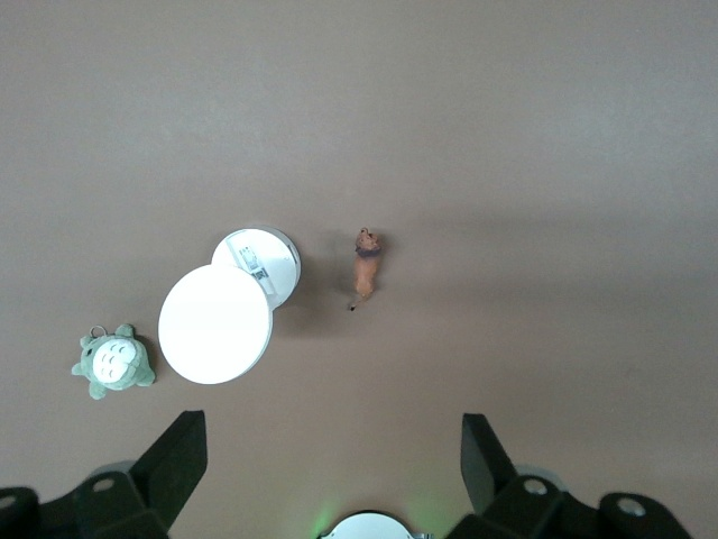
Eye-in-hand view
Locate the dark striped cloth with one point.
No dark striped cloth in this image
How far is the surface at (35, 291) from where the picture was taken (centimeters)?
64.6
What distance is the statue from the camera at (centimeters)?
56.3
